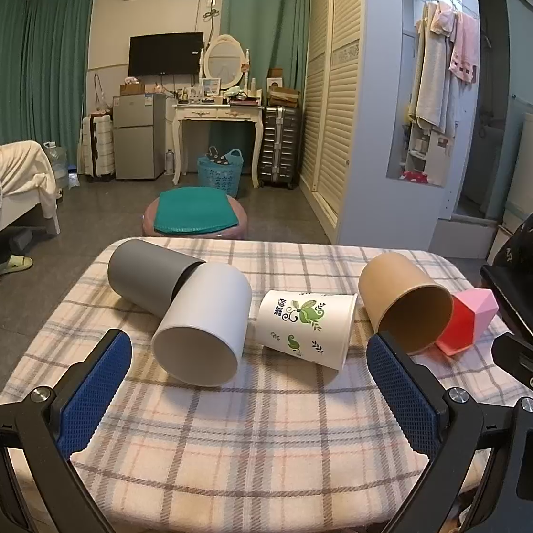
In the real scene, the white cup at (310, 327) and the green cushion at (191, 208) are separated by 53.0 cm, point to point.
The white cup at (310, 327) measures 5.6 cm across.
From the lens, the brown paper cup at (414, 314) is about 28.8 cm away.
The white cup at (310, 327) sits 22.6 cm from the camera.
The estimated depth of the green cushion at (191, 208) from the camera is 69.5 cm.
